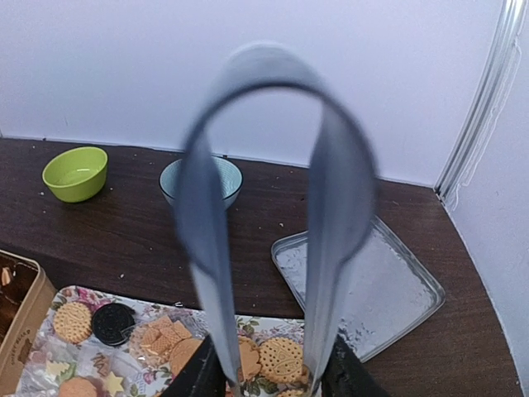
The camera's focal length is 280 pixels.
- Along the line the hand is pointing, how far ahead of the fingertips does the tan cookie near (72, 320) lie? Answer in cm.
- The tan cookie near (72, 320): 8.9 cm.
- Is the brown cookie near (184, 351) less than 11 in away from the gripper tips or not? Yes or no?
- yes
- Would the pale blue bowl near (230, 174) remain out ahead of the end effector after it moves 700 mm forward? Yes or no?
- no
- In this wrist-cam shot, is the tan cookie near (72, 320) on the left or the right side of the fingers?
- Left, no doubt.
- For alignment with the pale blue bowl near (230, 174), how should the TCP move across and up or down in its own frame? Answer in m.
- The in-plane displacement from the gripper axis to the pale blue bowl near (230, 174) amounts to 0.057 m to the left and 0.042 m down.
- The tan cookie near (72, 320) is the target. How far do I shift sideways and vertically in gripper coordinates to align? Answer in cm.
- Aligning the claw with the tan cookie near (72, 320) in the gripper's frame takes 20.6 cm to the left and 12.0 cm down.
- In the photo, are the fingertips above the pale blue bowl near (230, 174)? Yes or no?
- No.
